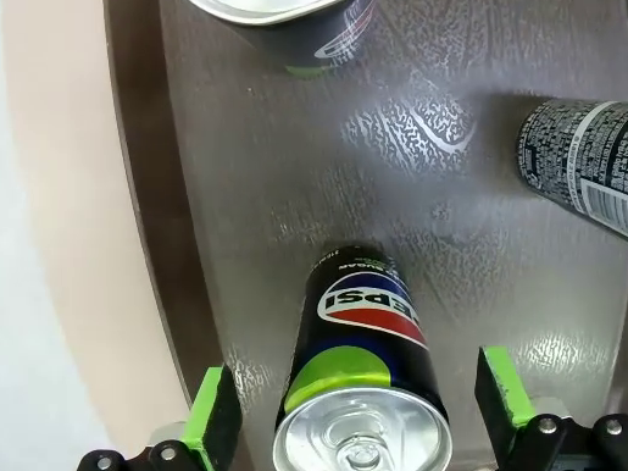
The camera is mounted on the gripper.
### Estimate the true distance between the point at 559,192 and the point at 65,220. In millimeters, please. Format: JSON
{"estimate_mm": 252}

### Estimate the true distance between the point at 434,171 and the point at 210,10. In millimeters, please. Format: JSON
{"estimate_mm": 148}

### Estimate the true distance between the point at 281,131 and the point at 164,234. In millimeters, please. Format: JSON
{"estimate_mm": 76}

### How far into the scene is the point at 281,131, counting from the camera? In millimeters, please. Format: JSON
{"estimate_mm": 206}

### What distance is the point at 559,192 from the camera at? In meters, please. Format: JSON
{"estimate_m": 0.162}

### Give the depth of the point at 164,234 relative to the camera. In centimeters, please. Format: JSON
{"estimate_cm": 20.8}

